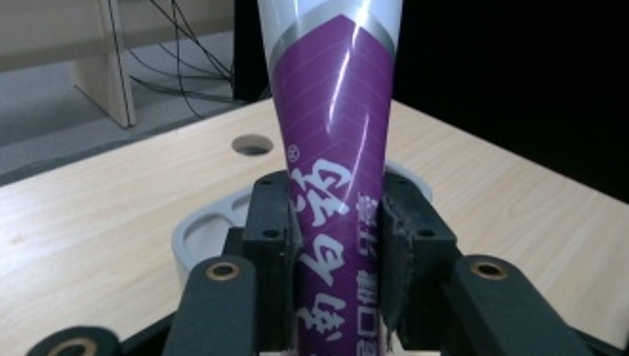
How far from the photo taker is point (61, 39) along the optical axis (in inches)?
53.89

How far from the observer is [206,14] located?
5.538 feet

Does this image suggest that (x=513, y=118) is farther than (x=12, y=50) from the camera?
No

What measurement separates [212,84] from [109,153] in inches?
65.40

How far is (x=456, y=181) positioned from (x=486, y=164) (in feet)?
0.212

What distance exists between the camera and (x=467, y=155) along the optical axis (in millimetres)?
520

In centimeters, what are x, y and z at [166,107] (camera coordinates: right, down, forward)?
(-67.4, -32.1, 185.5)

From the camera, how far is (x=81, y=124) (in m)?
1.682

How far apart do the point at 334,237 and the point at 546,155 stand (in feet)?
3.411

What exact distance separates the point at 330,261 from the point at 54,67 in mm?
2490

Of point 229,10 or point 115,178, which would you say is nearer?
point 115,178

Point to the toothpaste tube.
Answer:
(336,166)

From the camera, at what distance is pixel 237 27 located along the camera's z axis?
1.620m

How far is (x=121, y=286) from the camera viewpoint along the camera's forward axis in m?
0.308

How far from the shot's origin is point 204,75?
2025 millimetres

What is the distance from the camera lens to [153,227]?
36.2 cm

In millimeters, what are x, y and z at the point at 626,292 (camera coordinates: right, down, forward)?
(266, 98, 363)

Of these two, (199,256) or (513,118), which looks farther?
(513,118)
